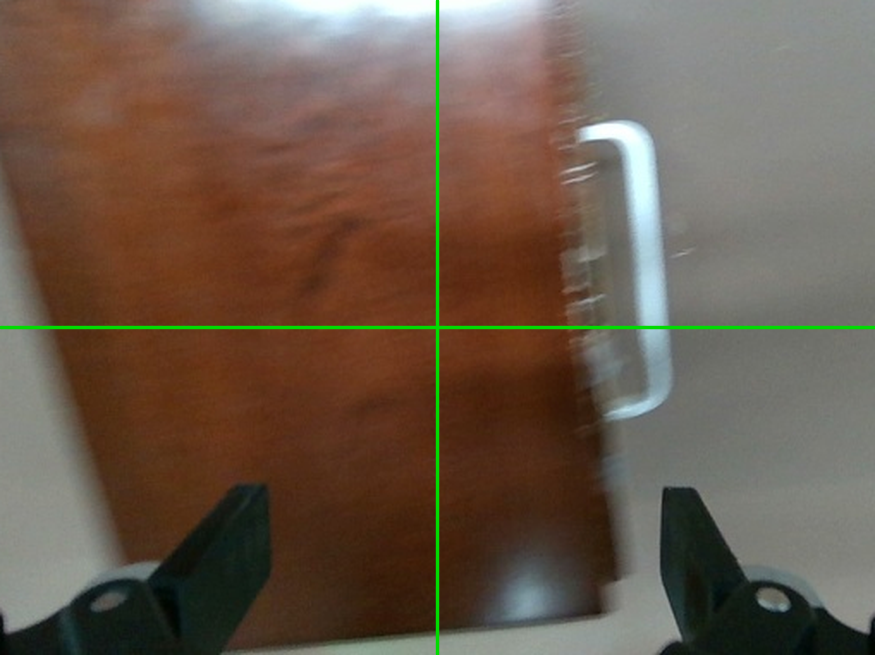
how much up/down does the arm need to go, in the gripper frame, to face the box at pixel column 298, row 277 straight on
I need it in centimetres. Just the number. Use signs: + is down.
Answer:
-3.7
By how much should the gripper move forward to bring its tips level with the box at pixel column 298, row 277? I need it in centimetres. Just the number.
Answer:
14.7
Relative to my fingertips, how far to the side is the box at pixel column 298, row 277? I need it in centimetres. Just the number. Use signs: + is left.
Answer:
+8.7
